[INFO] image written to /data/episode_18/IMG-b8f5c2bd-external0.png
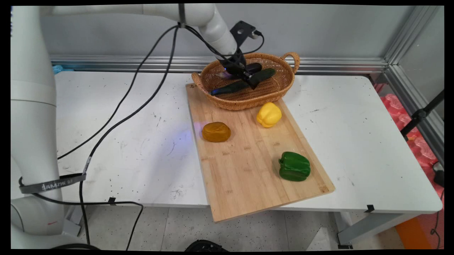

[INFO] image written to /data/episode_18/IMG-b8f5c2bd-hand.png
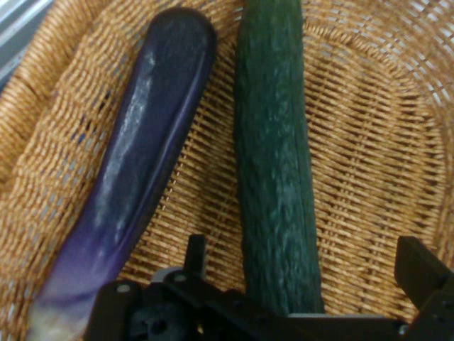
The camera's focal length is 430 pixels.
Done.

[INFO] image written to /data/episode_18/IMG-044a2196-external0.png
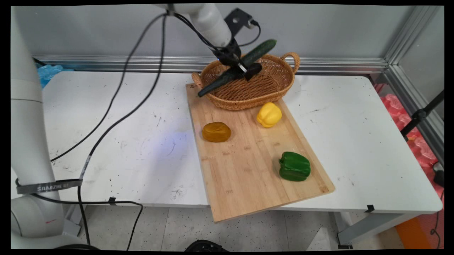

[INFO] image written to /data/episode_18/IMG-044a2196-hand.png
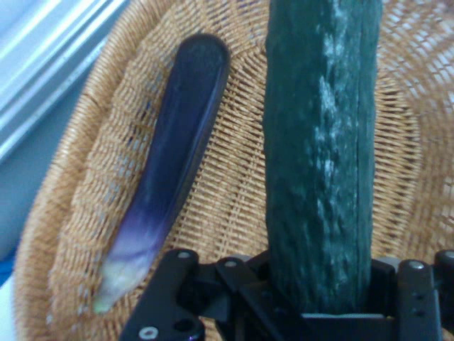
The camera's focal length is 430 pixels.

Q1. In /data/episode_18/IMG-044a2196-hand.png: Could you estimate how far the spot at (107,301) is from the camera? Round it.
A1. 26 centimeters

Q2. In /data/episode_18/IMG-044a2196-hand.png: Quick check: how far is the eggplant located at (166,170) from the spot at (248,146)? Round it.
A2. 7 centimeters

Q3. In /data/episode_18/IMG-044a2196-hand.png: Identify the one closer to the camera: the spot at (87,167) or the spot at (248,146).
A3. The spot at (87,167)

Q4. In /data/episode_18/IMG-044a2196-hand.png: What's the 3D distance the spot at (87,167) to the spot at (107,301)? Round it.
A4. 8 centimeters

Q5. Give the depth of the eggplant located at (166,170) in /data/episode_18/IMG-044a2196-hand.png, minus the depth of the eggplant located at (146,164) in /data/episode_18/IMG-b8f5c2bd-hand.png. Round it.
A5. 6 centimeters

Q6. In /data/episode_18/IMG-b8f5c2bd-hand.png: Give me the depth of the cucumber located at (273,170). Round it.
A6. 20 centimeters

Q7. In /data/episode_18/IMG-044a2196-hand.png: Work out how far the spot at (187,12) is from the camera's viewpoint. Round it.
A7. 30 centimeters

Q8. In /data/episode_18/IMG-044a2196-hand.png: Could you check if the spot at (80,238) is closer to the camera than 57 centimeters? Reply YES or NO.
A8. YES

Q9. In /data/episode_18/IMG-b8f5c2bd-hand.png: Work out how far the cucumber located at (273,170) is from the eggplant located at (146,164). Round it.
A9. 6 centimeters

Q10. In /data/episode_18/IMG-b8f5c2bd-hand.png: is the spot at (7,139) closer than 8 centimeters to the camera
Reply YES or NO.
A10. NO

